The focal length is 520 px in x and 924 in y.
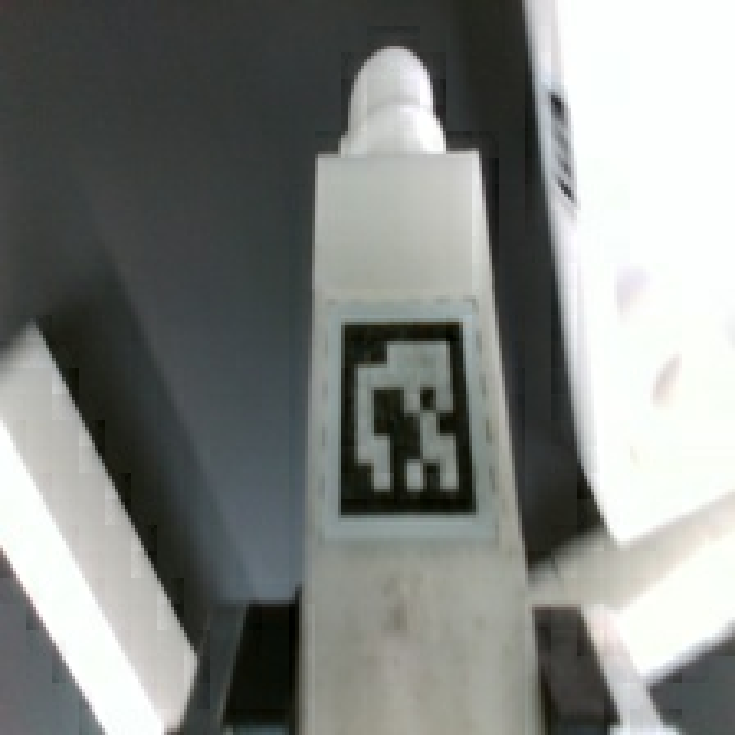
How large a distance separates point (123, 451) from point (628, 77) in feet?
0.658

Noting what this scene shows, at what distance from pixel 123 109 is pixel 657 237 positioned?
188 millimetres

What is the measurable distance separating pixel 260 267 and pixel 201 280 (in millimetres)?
22

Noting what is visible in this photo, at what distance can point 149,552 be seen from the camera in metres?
0.218

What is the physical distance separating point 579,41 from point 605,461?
8.1 cm

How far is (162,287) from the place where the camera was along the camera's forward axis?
0.191m

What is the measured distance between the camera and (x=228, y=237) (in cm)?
18.6

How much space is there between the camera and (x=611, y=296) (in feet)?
0.551

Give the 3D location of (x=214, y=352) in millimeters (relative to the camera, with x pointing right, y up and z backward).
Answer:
(-60, 2, -197)

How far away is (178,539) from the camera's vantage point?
0.711 feet

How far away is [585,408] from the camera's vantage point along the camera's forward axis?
0.188m

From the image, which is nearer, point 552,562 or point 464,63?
point 464,63

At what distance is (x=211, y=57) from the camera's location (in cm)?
17.2

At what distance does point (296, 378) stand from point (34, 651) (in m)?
0.140

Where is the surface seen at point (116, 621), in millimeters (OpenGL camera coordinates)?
(-95, -54, -192)

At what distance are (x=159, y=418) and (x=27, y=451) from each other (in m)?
0.043

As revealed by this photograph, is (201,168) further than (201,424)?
No

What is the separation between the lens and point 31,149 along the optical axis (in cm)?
17.9

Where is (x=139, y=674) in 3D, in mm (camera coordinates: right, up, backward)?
(-88, -66, -196)

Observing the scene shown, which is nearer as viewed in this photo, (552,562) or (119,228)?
(119,228)

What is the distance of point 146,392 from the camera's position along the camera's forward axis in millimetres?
200
